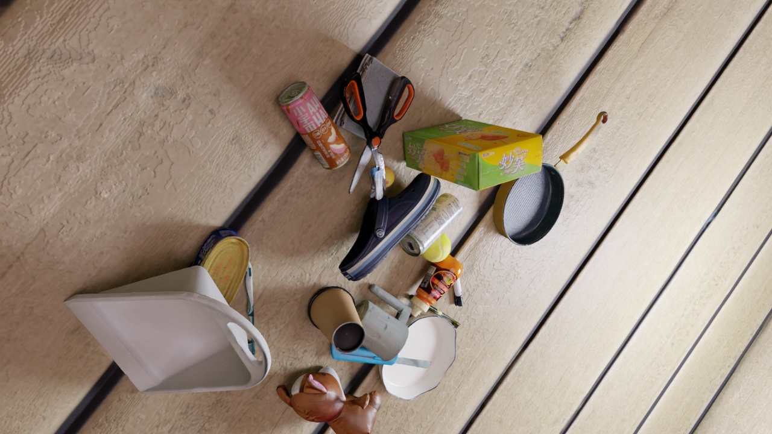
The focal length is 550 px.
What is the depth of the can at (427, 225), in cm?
109.6
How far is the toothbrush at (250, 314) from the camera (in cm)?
97.8
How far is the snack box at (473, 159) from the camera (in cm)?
101.1
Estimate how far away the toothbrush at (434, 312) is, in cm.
124.2
